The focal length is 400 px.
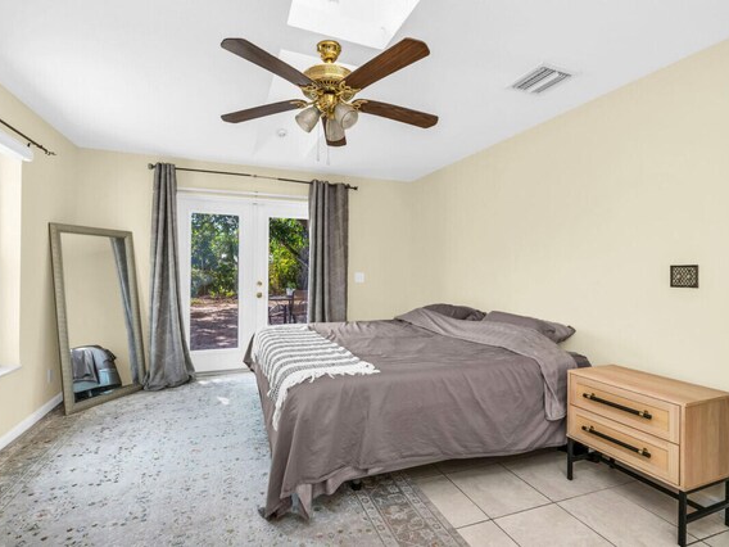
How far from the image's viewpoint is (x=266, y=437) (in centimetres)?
291

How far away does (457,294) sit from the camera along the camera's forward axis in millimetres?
4403

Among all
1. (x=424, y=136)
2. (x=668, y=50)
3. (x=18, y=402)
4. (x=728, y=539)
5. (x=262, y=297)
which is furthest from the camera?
(x=262, y=297)

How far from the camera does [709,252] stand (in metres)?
2.23

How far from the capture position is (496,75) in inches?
100.0

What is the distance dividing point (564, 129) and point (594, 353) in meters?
1.69

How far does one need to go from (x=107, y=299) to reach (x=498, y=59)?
4.07m

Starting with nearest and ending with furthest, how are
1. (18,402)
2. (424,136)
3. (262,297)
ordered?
(18,402), (424,136), (262,297)

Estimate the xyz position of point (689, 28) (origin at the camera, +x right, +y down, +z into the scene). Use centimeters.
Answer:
(164, -124, 209)

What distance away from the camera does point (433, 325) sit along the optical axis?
144 inches

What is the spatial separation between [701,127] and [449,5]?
5.20 ft

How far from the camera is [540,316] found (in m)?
3.31

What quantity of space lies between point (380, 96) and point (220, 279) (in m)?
2.83

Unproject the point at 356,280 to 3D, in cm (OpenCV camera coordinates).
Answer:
(-11, 9, 510)

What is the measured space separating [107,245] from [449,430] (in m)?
3.73

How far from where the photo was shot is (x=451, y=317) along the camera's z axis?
12.5ft

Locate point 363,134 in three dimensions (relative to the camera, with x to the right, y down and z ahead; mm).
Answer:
(-10, -1266, 3641)

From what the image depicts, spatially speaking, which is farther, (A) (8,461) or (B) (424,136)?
(B) (424,136)

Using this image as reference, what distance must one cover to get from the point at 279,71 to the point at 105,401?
3401mm

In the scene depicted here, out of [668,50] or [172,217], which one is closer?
[668,50]

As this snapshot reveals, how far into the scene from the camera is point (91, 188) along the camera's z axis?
3.98 metres

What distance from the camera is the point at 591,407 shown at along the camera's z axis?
91.2 inches

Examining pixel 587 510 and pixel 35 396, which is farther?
pixel 35 396
